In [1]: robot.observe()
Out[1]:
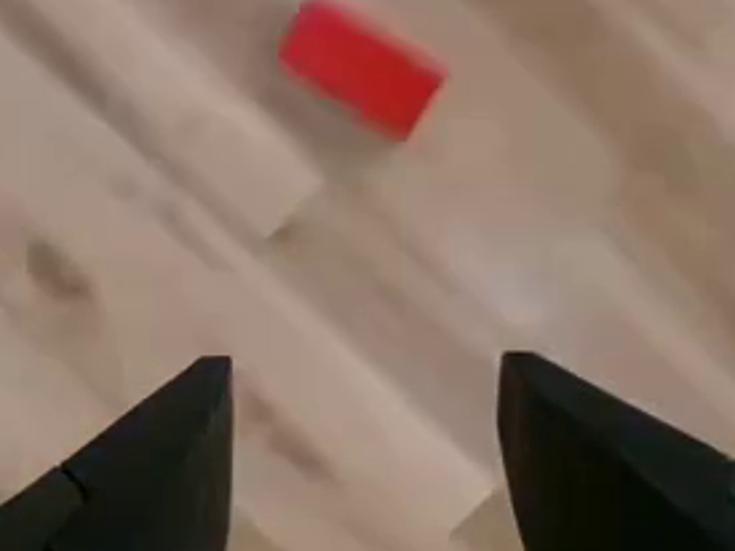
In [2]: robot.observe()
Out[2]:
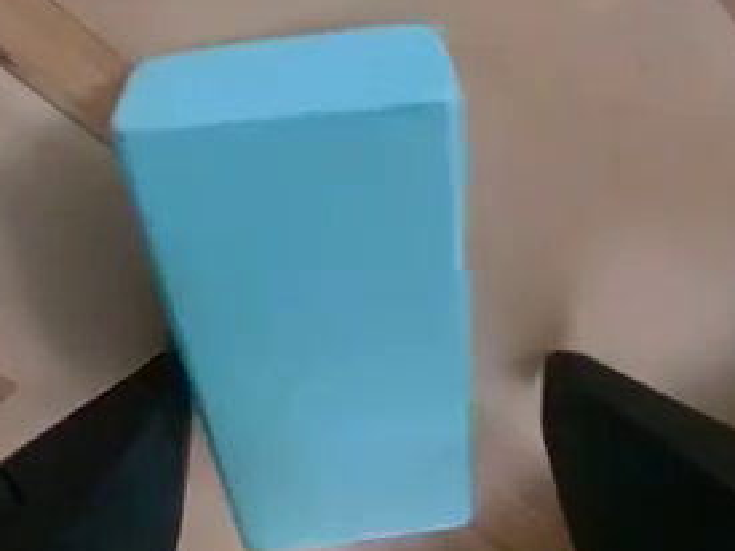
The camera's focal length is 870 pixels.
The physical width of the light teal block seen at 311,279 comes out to 31 millimetres.
